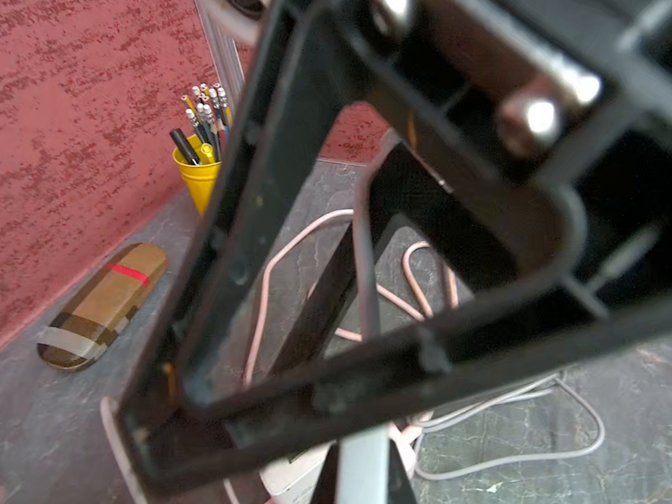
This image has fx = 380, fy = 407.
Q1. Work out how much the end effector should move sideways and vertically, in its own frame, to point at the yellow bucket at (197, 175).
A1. 19.3cm to the left and 4.7cm down.

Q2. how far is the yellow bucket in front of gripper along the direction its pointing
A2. Approx. 37.5cm.

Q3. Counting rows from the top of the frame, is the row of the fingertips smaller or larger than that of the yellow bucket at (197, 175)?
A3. Larger.

